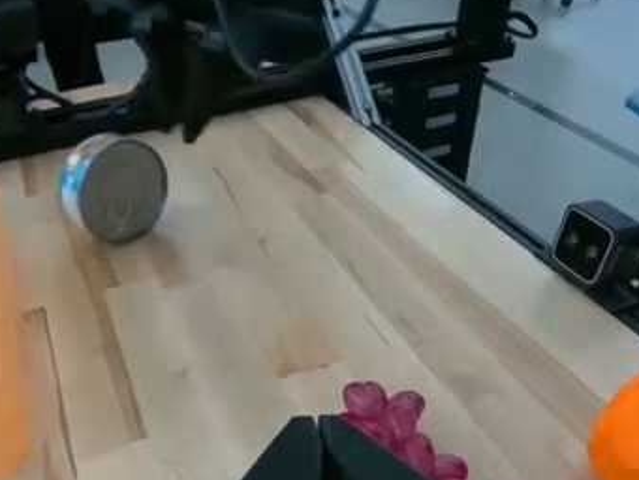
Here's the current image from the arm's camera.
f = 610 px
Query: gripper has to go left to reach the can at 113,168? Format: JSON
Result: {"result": true}
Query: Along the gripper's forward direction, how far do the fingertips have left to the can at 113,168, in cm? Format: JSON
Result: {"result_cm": 39.7}
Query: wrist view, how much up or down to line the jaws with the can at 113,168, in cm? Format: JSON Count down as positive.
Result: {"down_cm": -1.3}
